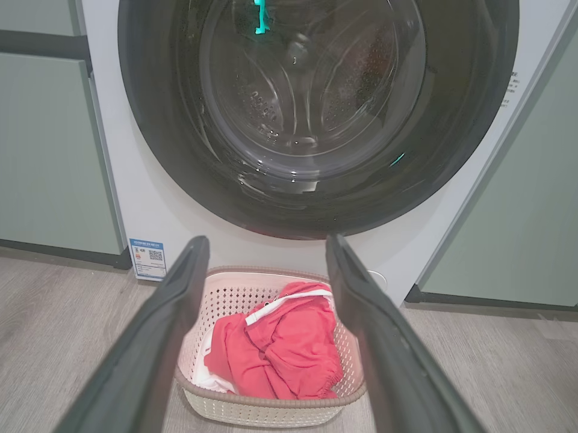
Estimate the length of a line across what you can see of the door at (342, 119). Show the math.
Actual size ≈ 48.4 cm
Opposite edges: (136, 119), (492, 119)
Size in pixels = 492 - 136 = 356 px
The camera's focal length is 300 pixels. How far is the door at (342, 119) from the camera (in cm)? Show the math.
Depth = focal length · actual size / size in pixels = 300 · 48.4 / 356 = 40.8 cm
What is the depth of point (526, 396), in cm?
58.9
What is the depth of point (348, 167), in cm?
49.8
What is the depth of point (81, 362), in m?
0.54
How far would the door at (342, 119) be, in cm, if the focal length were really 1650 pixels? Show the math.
Depth = focal length · actual size / size in pixels = 1650 · 48.4 / 356 = 224.3 cm
